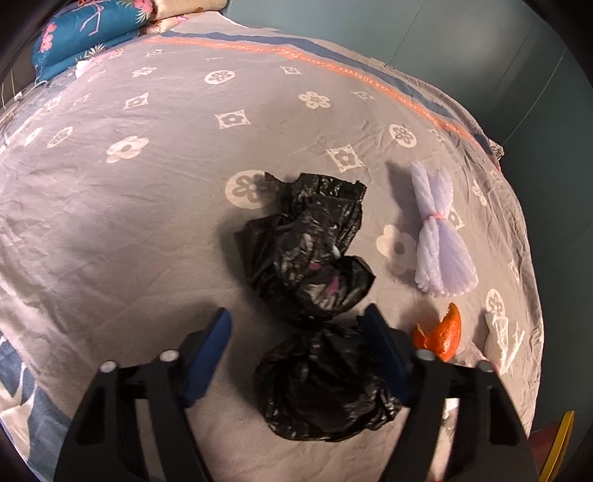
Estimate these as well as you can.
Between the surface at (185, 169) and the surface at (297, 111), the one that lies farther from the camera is the surface at (297, 111).
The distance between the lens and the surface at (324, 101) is 0.269 m.
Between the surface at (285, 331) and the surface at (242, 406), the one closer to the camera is the surface at (242, 406).
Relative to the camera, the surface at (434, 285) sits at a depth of 0.149 m.
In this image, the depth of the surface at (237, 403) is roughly 0.100 m.
